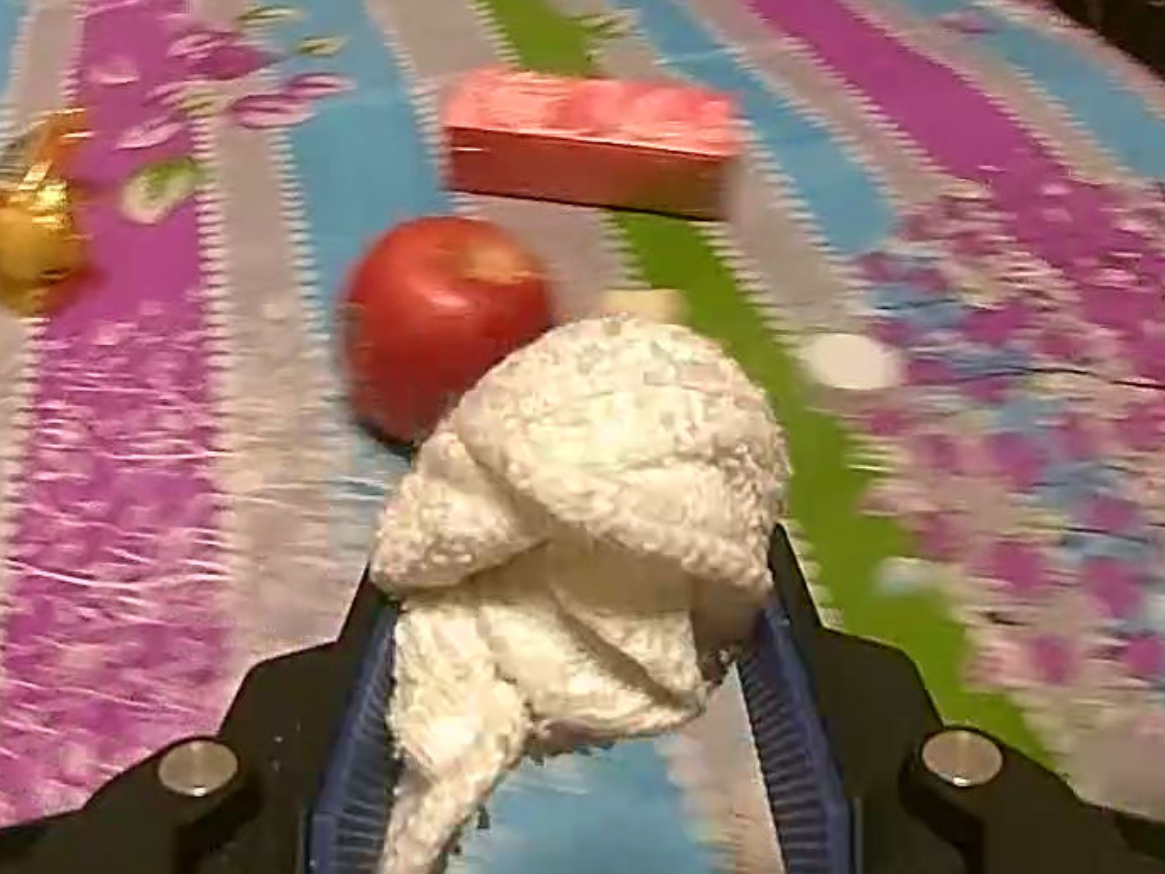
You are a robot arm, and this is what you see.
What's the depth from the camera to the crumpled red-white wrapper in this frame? There isn't a crumpled red-white wrapper in this view.
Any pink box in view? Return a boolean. True
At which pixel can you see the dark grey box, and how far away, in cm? There isn't a dark grey box in this view.
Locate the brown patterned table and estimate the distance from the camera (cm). I can't tell, because I don't see any brown patterned table.
